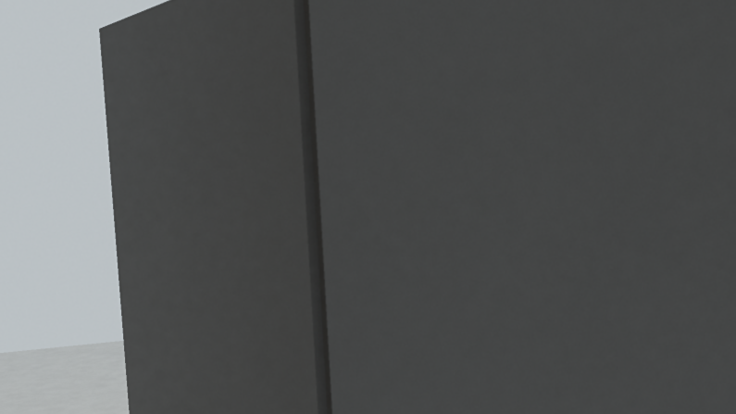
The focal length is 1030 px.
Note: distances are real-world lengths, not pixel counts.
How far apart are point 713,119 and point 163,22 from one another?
0.199m

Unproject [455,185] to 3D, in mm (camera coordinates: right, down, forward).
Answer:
(24, -6, 286)

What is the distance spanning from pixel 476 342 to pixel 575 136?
0.067 meters

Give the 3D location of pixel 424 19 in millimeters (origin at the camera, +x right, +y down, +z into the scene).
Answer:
(15, -51, 278)

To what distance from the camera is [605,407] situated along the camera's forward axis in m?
0.316

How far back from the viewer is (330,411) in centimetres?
27.7

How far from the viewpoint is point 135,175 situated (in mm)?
448

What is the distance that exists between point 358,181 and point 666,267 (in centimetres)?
11.0

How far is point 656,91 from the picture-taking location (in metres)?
0.315

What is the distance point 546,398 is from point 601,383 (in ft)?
0.067

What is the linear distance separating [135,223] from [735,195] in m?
0.255

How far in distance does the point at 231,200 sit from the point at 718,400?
0.171 meters

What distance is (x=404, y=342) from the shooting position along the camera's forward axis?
0.283 m

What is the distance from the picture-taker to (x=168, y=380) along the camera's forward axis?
1.407 feet

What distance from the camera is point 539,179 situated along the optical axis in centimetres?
29.9

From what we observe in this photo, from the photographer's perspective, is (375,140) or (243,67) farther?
(243,67)

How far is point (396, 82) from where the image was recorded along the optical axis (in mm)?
276

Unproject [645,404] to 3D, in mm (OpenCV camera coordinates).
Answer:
(87, 62, 322)

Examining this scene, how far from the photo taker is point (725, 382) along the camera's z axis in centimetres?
33.6
